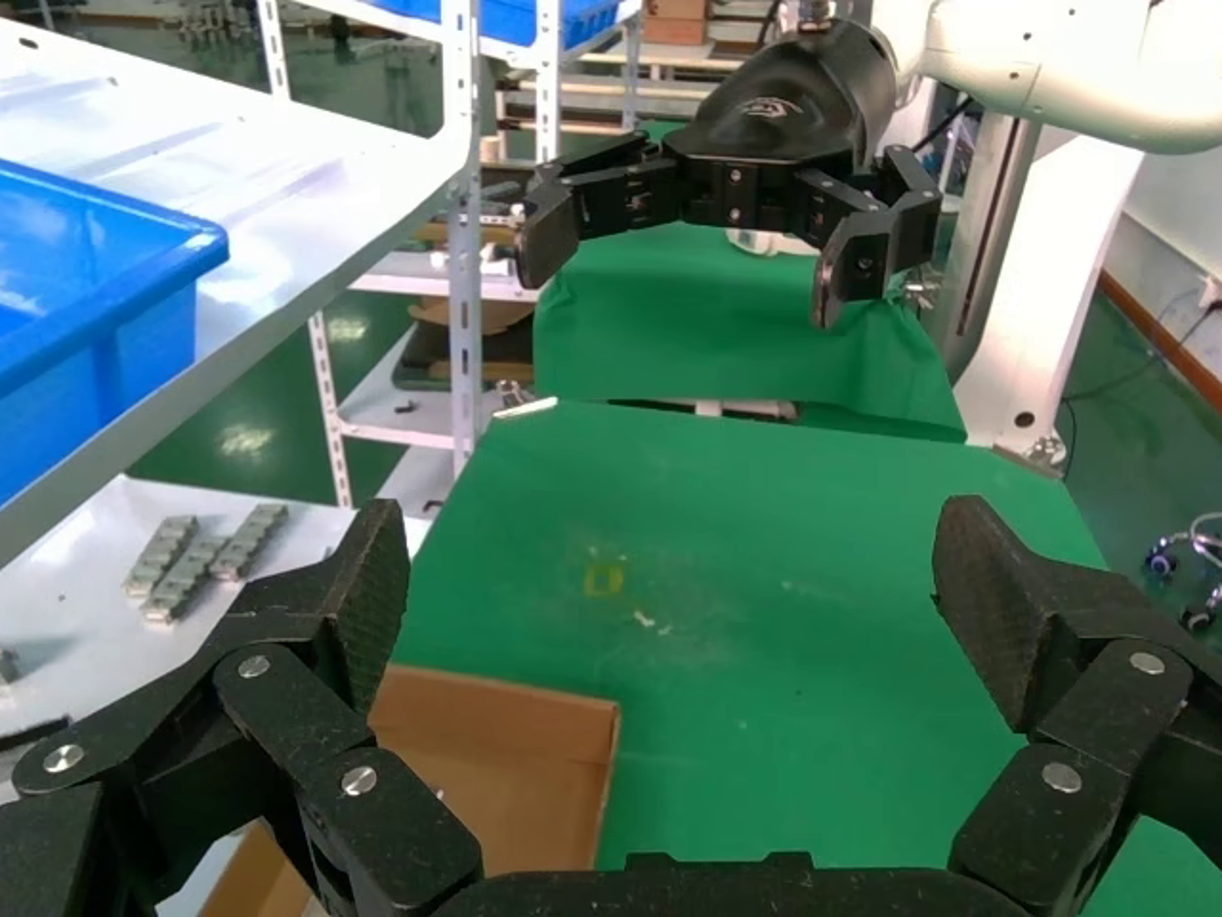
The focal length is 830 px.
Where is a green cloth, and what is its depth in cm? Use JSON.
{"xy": [673, 316], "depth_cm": 136.5}
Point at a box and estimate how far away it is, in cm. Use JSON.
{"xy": [505, 744], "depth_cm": 53.8}
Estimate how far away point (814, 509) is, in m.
0.776
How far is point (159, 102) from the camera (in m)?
0.692
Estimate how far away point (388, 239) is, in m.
0.558
